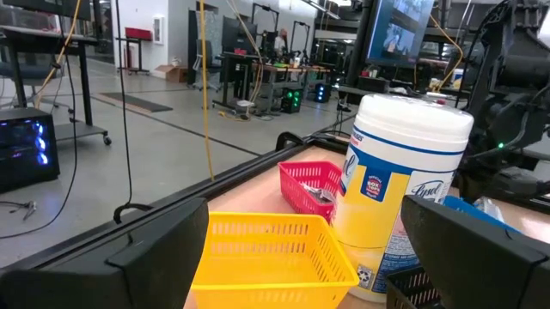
[INFO] the yellow tray at pixel [276, 265] in-plane gripper correction (cm; use signs: + is right and down): -1.2, 18.0
[INFO] fingertips to the yellow tray at pixel [276, 265] along approach axis (cm): 17.2
